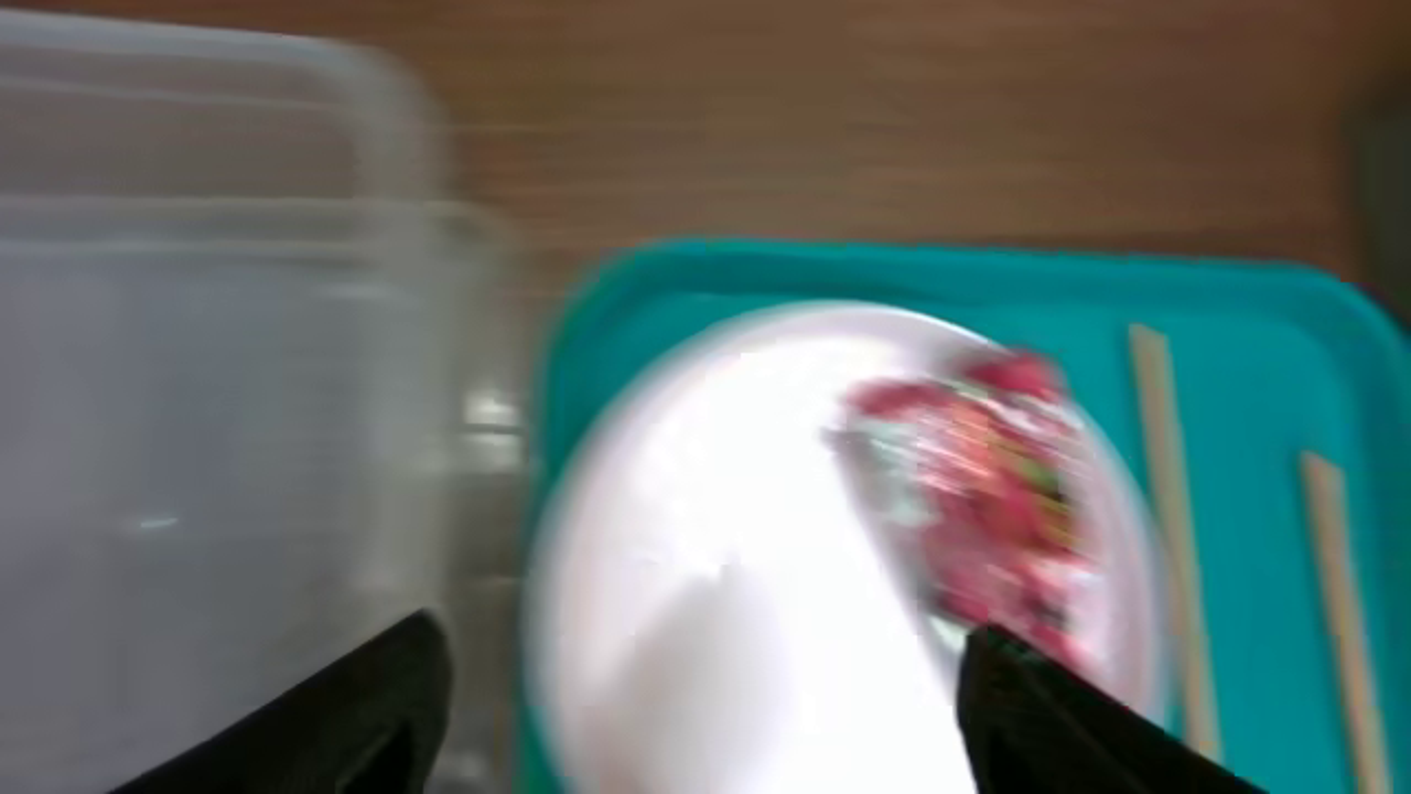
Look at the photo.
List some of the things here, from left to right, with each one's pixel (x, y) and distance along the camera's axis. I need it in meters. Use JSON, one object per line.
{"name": "clear plastic container", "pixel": [234, 283], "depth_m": 0.226}
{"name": "white plate", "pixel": [715, 609], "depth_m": 0.221}
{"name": "red candy wrapper", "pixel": [973, 473], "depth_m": 0.219}
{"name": "wooden chopstick", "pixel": [1149, 349], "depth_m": 0.255}
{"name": "teal tray", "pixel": [1273, 362], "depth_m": 0.259}
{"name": "wooden chopstick", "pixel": [1323, 484], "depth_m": 0.251}

